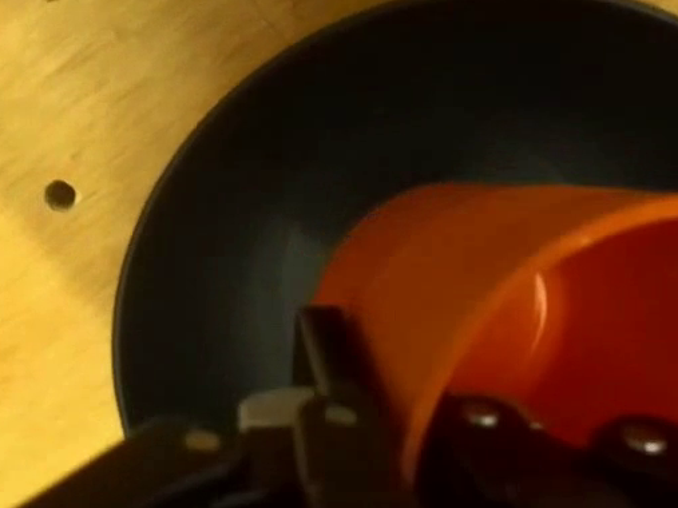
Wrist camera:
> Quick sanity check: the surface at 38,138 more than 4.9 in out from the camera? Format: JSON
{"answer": true}
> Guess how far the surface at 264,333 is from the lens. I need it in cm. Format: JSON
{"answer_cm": 28.0}
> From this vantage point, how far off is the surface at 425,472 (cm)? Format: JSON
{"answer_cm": 13.5}
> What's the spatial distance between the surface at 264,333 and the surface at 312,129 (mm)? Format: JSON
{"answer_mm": 65}
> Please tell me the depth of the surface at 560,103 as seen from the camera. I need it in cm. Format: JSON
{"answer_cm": 25.4}
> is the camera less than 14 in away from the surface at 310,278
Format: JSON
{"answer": true}
